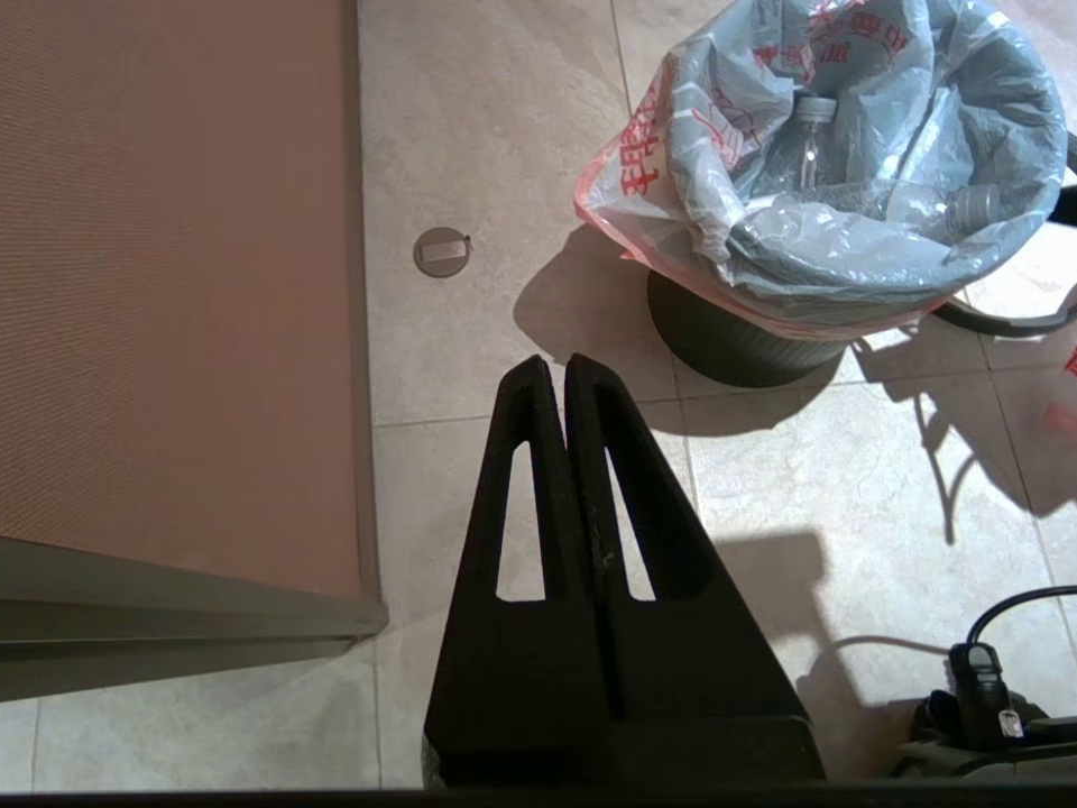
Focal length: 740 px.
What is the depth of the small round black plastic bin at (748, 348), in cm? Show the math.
Actual size: about 16.0 cm
Edges: (651, 313), (811, 371)
Apparent size = sqrt((811 - 651)^2 + (371 - 313)^2) = 170 px
Depth = focal length * actual size / apparent size = 740 * 16.0 / 170 = 69.6 cm
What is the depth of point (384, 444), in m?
0.704
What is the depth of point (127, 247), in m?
0.261
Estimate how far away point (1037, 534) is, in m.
0.667
